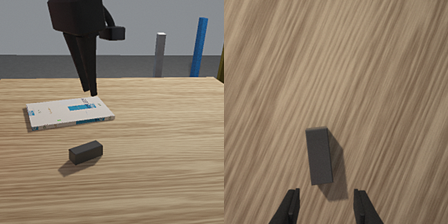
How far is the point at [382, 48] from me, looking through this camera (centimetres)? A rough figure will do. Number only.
25
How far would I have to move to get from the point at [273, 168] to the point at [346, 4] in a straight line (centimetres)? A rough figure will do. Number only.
24
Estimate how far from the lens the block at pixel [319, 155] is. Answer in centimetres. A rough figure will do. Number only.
21
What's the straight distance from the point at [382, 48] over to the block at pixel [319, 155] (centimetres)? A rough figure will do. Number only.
17
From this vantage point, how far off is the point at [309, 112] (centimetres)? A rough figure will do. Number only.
24
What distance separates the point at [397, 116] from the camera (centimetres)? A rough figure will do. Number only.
25
